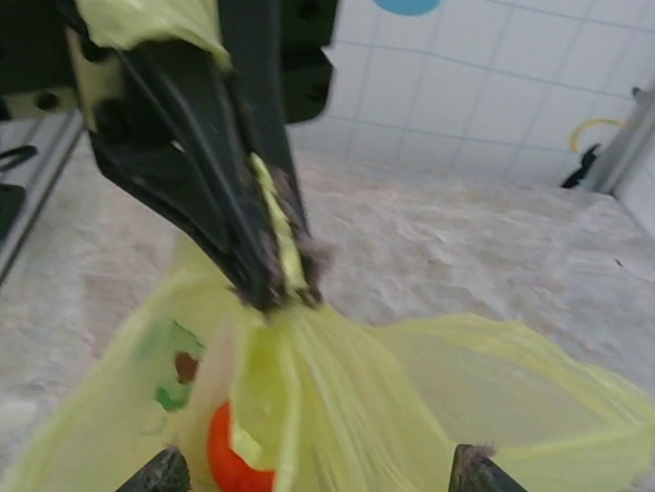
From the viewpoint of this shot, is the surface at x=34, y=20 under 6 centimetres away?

no

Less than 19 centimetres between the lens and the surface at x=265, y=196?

yes

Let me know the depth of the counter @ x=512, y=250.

~62.8 centimetres

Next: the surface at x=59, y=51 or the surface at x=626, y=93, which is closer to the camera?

the surface at x=59, y=51

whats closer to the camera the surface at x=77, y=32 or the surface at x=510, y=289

the surface at x=77, y=32

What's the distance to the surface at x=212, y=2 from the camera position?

~10.0 centimetres

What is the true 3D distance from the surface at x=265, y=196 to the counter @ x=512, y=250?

~57.7 centimetres

